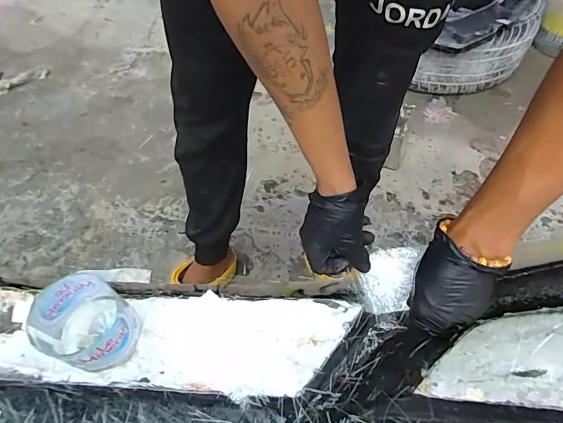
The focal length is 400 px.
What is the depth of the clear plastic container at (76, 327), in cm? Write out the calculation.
Edge pixels: (26, 324), (142, 324)
True size: about 13.0 cm
Size in the image = 142 - 26 = 116 px
Distance from the camera = focal length * true size / size in the image = 400 * 13.0 / 116 = 44.8 cm
